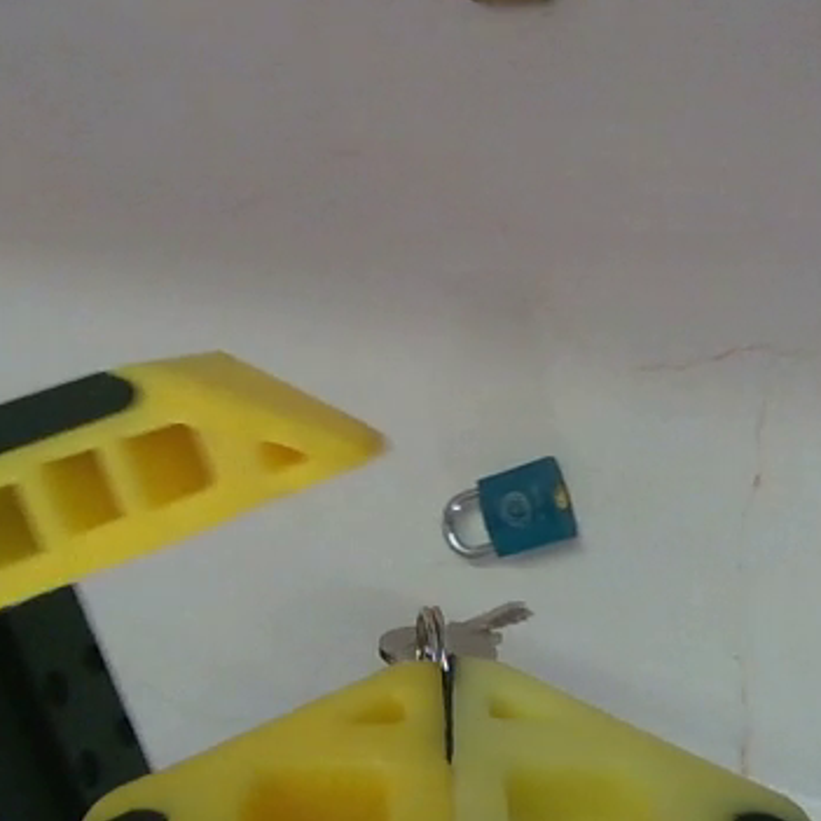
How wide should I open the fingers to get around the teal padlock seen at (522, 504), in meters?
About 0.024m.
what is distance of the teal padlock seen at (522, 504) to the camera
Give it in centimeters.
Looks like 26.8cm.
